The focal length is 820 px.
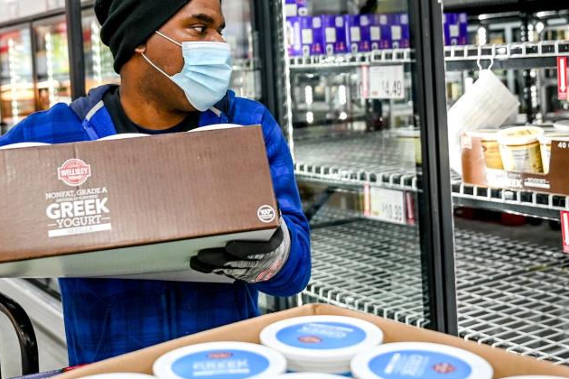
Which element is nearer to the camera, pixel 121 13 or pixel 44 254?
pixel 44 254

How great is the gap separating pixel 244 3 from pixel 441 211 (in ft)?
4.51

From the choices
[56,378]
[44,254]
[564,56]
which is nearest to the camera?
[56,378]

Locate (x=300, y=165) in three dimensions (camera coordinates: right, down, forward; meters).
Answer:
(0.07, -0.11, 3.85)

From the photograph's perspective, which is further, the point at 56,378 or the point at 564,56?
the point at 564,56

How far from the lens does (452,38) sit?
4.03 m

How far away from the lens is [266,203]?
4.56ft

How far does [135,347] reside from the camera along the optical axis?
1940 mm

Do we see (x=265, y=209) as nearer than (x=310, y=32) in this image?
Yes

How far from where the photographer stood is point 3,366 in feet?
16.1

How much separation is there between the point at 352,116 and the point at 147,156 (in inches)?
127

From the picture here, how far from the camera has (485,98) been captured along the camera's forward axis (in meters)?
3.42

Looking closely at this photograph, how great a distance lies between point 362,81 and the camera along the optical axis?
3.74m

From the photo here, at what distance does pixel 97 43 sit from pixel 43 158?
14.8 feet

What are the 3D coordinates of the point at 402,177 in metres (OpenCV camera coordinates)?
(0.48, -0.05, 3.42)

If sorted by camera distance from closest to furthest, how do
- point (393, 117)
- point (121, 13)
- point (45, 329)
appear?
point (121, 13) < point (393, 117) < point (45, 329)

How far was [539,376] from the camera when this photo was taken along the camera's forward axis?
104 centimetres

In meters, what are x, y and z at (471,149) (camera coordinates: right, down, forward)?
(0.72, -0.15, 3.22)

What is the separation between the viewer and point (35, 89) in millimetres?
6372

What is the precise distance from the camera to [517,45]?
2.98 m

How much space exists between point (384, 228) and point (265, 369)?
11.5 feet

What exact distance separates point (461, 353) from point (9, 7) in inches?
238

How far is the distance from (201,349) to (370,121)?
11.1ft
